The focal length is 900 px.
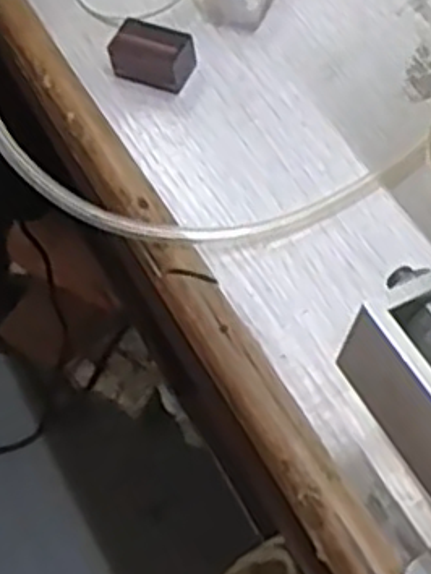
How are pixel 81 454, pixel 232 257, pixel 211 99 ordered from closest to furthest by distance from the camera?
pixel 232 257, pixel 211 99, pixel 81 454

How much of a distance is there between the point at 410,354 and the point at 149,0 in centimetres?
30.5

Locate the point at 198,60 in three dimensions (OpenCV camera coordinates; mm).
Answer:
(-10, -118, 467)

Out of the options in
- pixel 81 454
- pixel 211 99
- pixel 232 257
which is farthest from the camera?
pixel 81 454

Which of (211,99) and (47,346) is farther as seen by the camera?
(47,346)

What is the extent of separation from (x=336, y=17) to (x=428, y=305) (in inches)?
9.03

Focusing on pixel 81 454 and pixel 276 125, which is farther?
pixel 81 454

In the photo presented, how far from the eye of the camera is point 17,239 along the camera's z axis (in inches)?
43.90

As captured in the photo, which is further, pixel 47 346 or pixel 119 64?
pixel 47 346

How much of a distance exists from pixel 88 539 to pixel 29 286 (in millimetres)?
306

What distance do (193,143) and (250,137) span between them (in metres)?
0.03

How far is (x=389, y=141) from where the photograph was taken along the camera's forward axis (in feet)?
1.43

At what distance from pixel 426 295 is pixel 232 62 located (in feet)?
0.69

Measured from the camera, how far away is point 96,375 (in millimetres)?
1127

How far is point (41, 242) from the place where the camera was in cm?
109.2

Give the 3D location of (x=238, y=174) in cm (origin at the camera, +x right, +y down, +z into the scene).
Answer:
(1.1, -5.5, 44.2)

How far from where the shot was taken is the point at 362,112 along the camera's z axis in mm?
448

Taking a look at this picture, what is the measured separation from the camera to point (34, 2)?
51.7 centimetres

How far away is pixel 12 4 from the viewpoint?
49.7 cm

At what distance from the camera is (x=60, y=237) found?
3.559 ft

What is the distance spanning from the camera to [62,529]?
1146 mm

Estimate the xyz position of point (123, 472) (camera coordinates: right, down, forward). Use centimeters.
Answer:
(-10.4, 21.2, 113.3)

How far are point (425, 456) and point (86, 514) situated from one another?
902 millimetres
